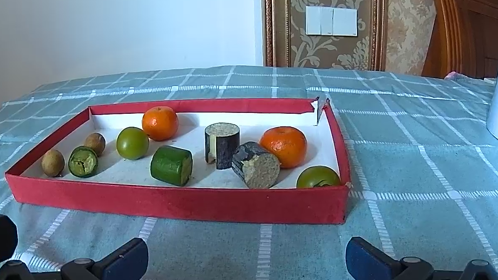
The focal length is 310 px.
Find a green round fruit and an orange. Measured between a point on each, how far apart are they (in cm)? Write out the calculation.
Green round fruit: pixel (132, 143), depth ≈ 30.5 cm
Orange: pixel (286, 143), depth ≈ 28.2 cm
Difference in the image plane ≈ 15.2 cm
Depth difference = 30.5 - 28.2 = 2.3 cm
Distance = sqrt(difference in the image plane^2 + depth difference^2) = sqrt(15.2^2 + 2.3^2) = 15.4 cm
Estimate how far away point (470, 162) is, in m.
0.301
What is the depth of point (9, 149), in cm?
36.7
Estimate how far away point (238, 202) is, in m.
0.219
